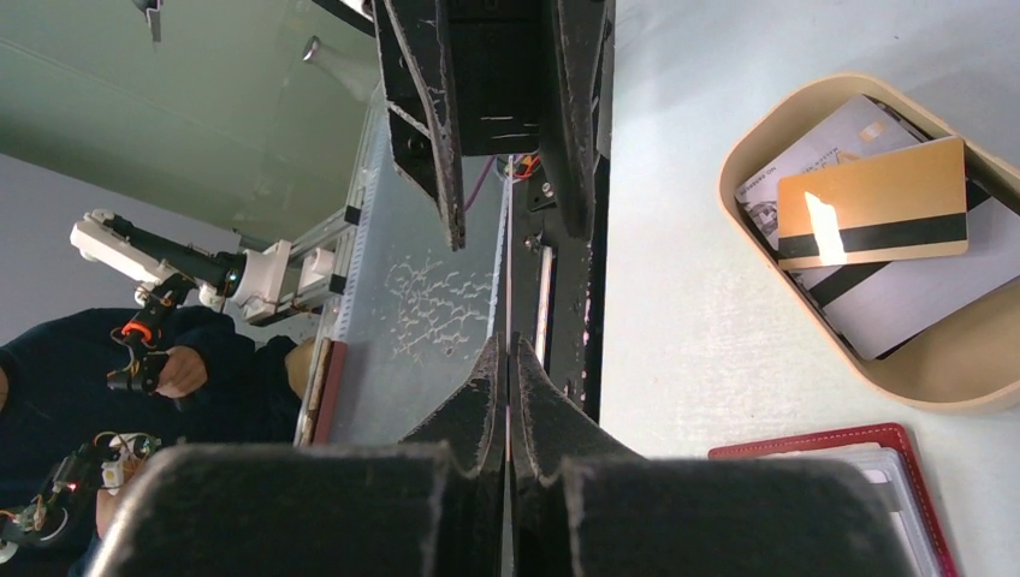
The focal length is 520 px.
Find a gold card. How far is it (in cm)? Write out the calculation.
Location: (871, 198)
Opposite edges: (866, 158), (876, 261)
Apparent span = √((876 - 866)² + (261 - 158)²) = 103 px
Actual span ≈ 5.4 cm
Distance = focal length · actual span / apparent span = 520 · 5.4 / 103 = 27.3 cm
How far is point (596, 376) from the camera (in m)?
0.411
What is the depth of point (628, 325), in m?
0.399
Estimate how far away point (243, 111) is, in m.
1.452
